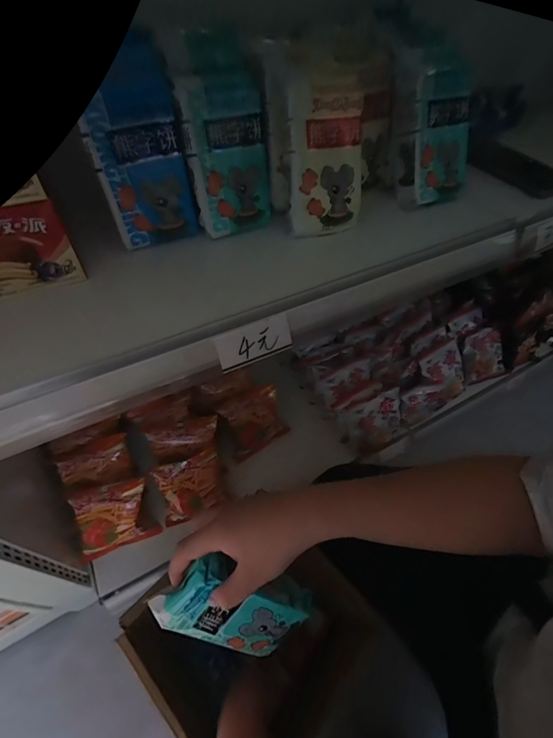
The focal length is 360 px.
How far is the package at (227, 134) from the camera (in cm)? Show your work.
Endpoints: (205, 30), (239, 233)
Actual size: about 21.2 cm
Size in pixels = sqrt((239 - 205)^2 + (233 - 30)^2) = 206 px
Distance = focal length * actual size / size in pixels = 360 * 21.2 / 206 = 37.0 cm
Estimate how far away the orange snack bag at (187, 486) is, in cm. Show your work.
Endpoints: (158, 489), (221, 465)
Actual size: about 13.0 cm
Size in pixels = sqrt((221 - 158)^2 + (489 - 465)^2) = 67 px
Distance = focal length * actual size / size in pixels = 360 * 13.0 / 67 = 69.9 cm
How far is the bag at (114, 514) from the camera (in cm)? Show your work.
Endpoints: (82, 552), (160, 525)
Actual size: about 15.1 cm
Size in pixels = sqrt((160 - 82)^2 + (552 - 525)^2) = 83 px
Distance = focal length * actual size / size in pixels = 360 * 15.1 / 83 = 65.5 cm
